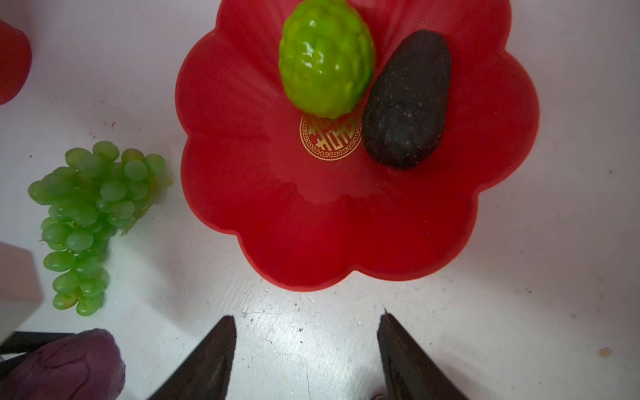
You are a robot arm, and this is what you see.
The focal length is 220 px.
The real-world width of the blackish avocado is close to 2.1 in.
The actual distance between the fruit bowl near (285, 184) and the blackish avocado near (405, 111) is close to 4.6 in.
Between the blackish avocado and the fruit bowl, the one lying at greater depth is the fruit bowl.
